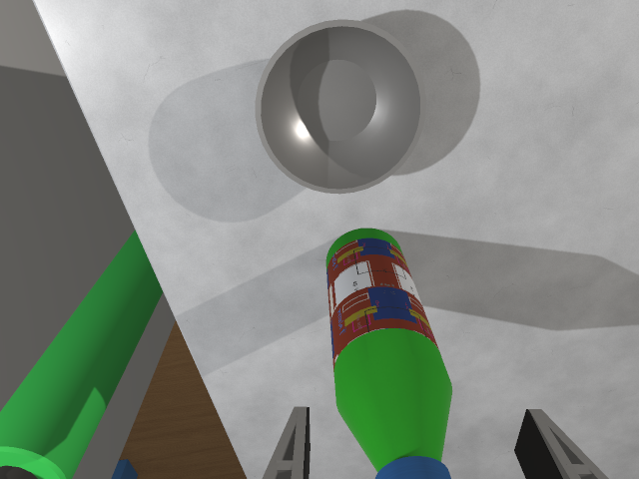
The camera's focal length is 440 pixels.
Prompt: How far from the surface at 503,30 is the bowl seen at 340,106?
Options: 48cm | 10cm | 17cm | 28cm
Response: 10cm

Prompt: distance from camera to the surface at 39,219?
Options: 73cm | 34cm
Response: 73cm

Prompt: camera to the bottle seen at 385,358 distance pls
Options: 32cm | 20cm
Response: 20cm

Prompt: What's the distance between the bottle seen at 385,358 and the surface at 262,406?
Options: 16cm | 23cm | 11cm | 8cm
Response: 23cm

Prompt: Who is nearer to the camera, the surface at 262,406 or the surface at 455,138?
Options: the surface at 455,138 | the surface at 262,406
Response: the surface at 455,138

Prompt: Would the bowl seen at 340,106 be more than 10cm from the camera in this shot?
Options: No | Yes
Response: Yes

